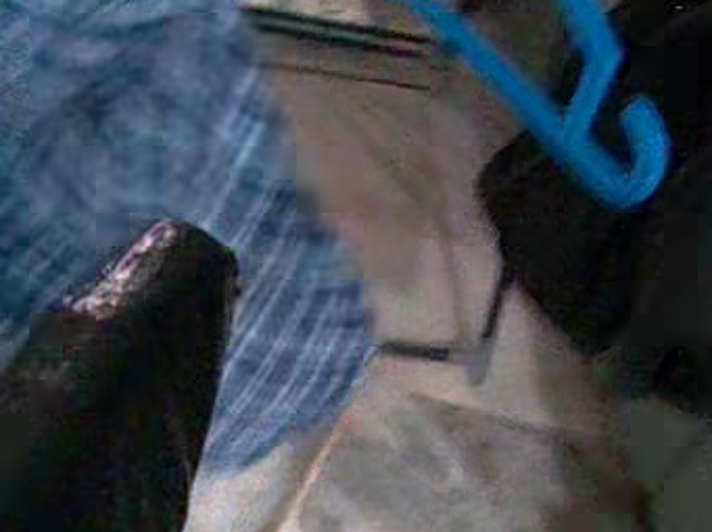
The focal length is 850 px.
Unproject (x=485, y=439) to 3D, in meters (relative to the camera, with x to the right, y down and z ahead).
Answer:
(0.157, 0.209, 1.025)

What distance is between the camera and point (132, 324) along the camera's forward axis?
76 millimetres

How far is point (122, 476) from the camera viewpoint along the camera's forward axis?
73 mm

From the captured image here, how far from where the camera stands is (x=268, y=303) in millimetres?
334

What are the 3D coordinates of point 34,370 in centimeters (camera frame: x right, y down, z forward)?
(-2.5, 0.8, 7.0)

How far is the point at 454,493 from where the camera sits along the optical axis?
38.21 inches

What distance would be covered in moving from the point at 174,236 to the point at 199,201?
0.22 metres

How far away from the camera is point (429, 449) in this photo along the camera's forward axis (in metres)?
1.00

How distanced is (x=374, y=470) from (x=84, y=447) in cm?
93.1

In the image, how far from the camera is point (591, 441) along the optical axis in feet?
3.44

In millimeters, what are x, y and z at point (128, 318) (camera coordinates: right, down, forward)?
(-20, 5, 77)

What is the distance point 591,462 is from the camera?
1.03 meters

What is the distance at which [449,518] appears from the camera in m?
0.95

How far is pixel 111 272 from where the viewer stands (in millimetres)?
84
